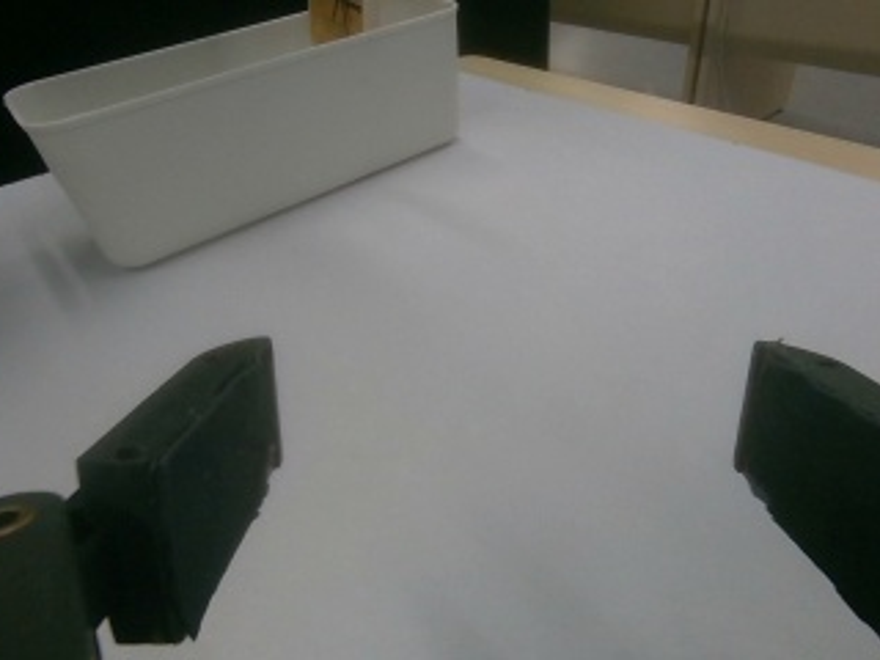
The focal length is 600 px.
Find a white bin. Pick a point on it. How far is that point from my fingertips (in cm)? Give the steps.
Where the fingertips would meet: pixel (500, 364), depth ≈ 11.2 cm
White bin: pixel (196, 133), depth ≈ 33.8 cm
Forward = object depth - fingertip depth = 33.8 - 11.2 = 22.6 cm
Right of the fingertips ≈ -15.4 cm
Down from the fingertips ≈ -11.8 cm
Distance = sqrt(forward^2 + right^2 + down^2) = sqrt(22.6^2 + (-15.4)^2 + (-11.8)^2) = 29.8 cm
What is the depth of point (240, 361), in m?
0.08
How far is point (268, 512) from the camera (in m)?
0.22
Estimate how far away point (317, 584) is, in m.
0.20
